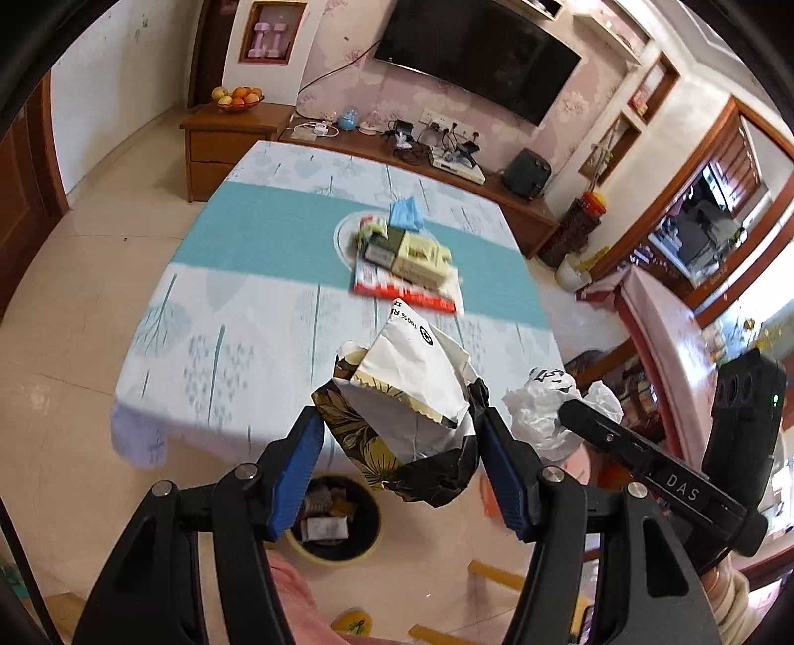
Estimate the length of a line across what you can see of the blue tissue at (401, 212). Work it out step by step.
Real span ~ 6.0 cm
Edges: (389, 212), (421, 214)
Span in the image = sqrt((421 - 389)**2 + (214 - 212)**2) = 32 px
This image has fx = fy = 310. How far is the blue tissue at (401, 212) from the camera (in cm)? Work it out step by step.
Depth = focal length * real span / span in the image = 310 * 6.0 / 32 = 58.1 cm
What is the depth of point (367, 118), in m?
1.47
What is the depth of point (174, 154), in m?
1.43
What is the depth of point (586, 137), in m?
1.47
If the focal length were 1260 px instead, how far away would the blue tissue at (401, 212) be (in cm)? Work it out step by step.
Depth = focal length * real span / span in the image = 1260 * 6.0 / 32 = 236.2 cm
